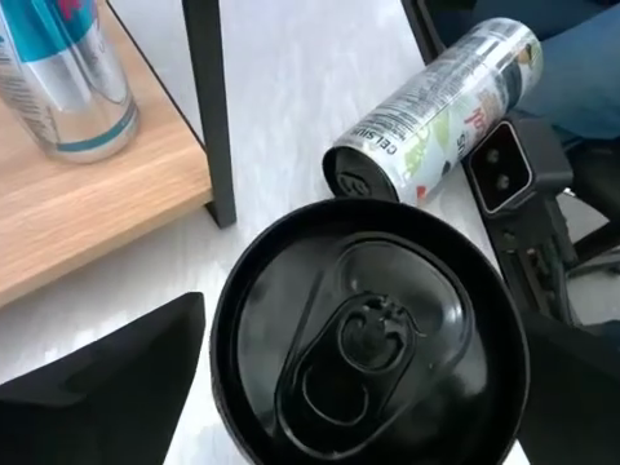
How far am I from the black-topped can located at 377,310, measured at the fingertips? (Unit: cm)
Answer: 3.6
